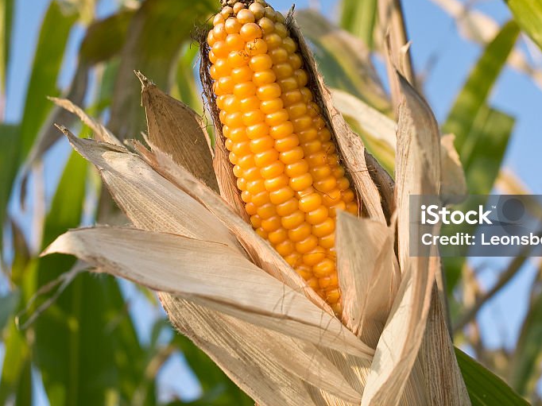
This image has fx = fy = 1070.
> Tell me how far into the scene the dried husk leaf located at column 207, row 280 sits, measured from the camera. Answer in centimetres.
41.9 centimetres
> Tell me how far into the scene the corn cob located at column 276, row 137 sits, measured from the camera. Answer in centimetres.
45.9 centimetres
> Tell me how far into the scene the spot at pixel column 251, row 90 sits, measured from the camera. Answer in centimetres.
45.9 centimetres
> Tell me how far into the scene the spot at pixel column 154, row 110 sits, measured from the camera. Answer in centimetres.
50.4 centimetres
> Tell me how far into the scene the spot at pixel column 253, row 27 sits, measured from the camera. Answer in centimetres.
45.8 centimetres
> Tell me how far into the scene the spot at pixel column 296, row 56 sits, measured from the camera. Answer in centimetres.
47.7 centimetres
